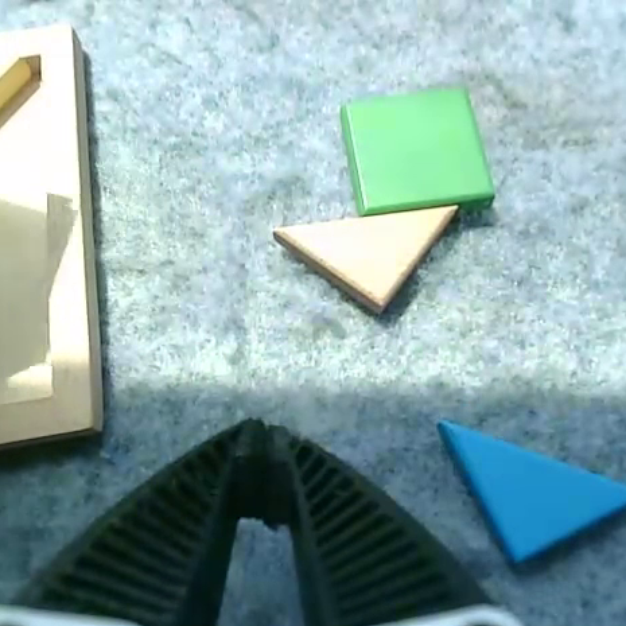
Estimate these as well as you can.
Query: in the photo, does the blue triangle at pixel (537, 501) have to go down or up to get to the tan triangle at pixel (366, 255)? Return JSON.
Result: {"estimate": "up"}
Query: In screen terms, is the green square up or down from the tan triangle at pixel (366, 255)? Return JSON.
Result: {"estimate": "up"}
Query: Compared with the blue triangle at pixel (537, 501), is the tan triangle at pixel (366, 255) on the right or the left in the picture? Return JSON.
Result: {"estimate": "left"}
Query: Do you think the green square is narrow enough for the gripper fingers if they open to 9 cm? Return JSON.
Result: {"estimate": true}
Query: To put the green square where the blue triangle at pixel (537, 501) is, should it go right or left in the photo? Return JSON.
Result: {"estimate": "right"}
